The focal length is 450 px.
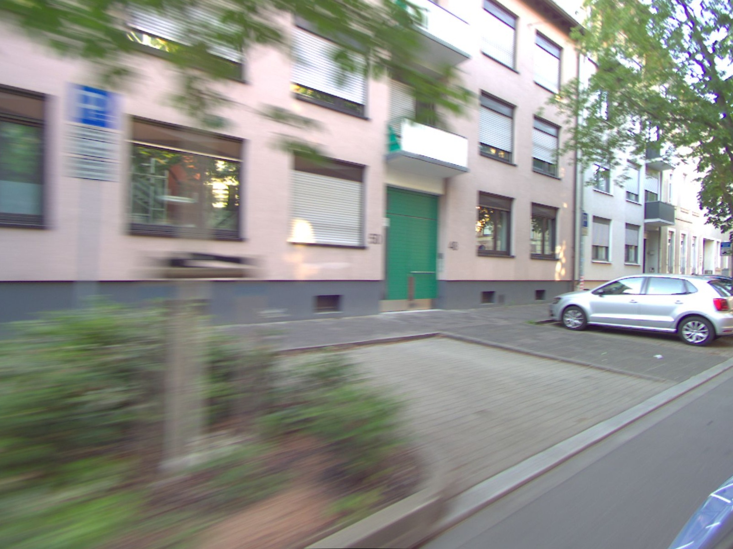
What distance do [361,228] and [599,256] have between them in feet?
45.1

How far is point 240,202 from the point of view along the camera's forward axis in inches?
353

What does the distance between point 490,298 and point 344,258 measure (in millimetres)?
6375

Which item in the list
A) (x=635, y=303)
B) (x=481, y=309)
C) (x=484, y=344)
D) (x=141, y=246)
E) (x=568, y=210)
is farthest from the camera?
(x=568, y=210)

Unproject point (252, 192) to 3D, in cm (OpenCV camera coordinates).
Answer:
(-228, -156, 900)

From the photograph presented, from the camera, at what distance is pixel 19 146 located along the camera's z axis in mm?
6742

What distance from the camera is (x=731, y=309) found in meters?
9.30

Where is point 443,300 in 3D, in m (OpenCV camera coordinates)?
(2.22, 0.74, 13.16)

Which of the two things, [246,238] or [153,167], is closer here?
[246,238]

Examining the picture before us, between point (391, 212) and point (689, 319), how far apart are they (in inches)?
277

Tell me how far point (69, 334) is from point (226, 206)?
6.01 metres

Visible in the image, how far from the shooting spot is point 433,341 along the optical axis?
8684 millimetres

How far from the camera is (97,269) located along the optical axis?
285 inches

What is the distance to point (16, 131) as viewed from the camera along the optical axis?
6703 millimetres

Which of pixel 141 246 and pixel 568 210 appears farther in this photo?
pixel 568 210

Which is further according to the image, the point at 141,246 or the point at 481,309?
the point at 481,309

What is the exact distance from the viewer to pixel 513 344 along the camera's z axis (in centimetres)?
821

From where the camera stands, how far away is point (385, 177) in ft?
37.3

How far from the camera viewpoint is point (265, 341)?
291 inches

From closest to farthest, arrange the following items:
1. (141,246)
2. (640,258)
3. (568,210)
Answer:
(141,246) → (568,210) → (640,258)

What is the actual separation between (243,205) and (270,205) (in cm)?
57

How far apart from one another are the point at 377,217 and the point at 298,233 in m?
2.23

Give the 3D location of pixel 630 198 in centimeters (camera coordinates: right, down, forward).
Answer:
(1257, -348, 2182)
